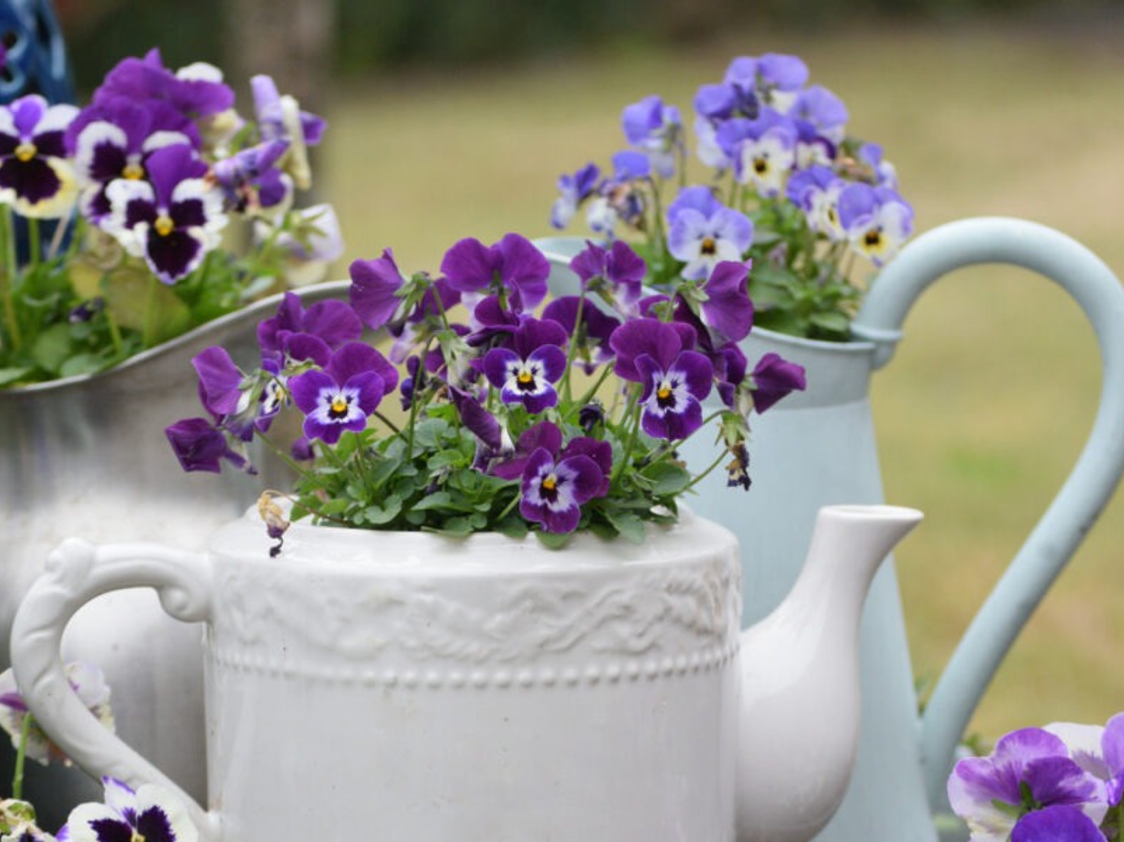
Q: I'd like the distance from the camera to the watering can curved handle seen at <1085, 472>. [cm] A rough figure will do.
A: 94cm
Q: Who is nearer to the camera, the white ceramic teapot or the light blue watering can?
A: the white ceramic teapot
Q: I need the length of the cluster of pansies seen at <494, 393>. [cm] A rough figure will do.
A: 17cm
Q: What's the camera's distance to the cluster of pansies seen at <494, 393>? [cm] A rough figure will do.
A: 81cm
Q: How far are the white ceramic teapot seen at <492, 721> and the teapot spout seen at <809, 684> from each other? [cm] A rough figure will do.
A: 11cm
